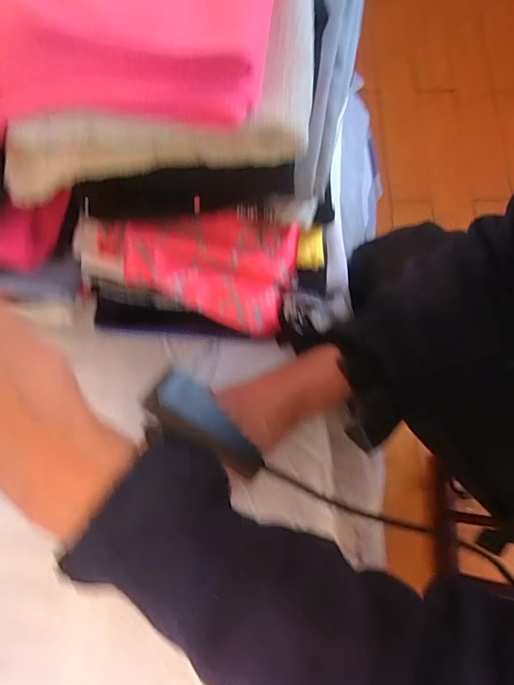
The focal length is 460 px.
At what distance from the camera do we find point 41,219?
321mm

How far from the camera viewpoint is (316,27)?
0.270 m

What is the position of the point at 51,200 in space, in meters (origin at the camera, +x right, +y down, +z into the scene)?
(-0.136, -0.093, 0.303)

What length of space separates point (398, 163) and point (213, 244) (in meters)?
1.034

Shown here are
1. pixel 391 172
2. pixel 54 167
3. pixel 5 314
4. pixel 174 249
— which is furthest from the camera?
pixel 391 172

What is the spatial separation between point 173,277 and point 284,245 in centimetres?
8.5

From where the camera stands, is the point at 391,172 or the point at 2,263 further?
the point at 391,172

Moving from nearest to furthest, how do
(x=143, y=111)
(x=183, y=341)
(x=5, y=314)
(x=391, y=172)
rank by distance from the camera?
1. (x=5, y=314)
2. (x=143, y=111)
3. (x=183, y=341)
4. (x=391, y=172)

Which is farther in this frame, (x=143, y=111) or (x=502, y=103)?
(x=502, y=103)

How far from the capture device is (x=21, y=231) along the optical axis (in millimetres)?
326

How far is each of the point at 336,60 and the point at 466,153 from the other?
45.42 inches

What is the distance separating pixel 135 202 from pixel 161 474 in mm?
184

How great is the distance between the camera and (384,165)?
46.13 inches

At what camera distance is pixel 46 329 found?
0.412 metres

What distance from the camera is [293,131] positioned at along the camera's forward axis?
0.260 metres

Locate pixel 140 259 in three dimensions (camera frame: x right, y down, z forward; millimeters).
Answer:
(-80, -57, 315)

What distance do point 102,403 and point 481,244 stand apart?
348 millimetres

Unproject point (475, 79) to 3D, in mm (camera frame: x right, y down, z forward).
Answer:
(541, -651, 1135)

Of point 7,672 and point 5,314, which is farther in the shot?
point 7,672

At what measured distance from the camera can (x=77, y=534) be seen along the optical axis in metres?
0.193

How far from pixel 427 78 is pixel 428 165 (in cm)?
25.7

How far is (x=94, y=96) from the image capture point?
9.46 inches

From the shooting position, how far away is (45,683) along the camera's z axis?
0.341m
